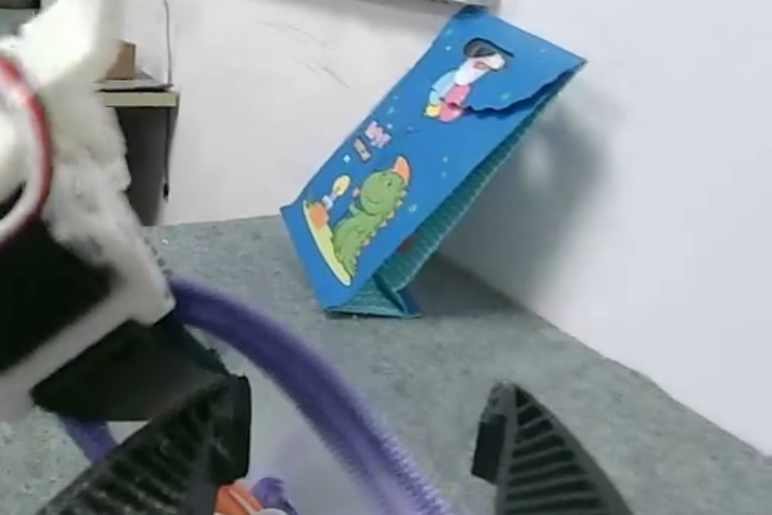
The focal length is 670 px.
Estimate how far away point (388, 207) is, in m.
0.567
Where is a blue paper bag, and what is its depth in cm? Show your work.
Pixel: (421, 174)
Edges: (318, 300), (511, 25)
Apparent size = sqrt((511 - 318)^2 + (300 - 25)^2) = 336 px
Real size ≈ 27.8 cm
Depth = focal length * real size / apparent size = 670 * 27.8 / 336 = 55.4 cm
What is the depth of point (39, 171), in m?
0.105
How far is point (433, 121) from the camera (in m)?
0.577
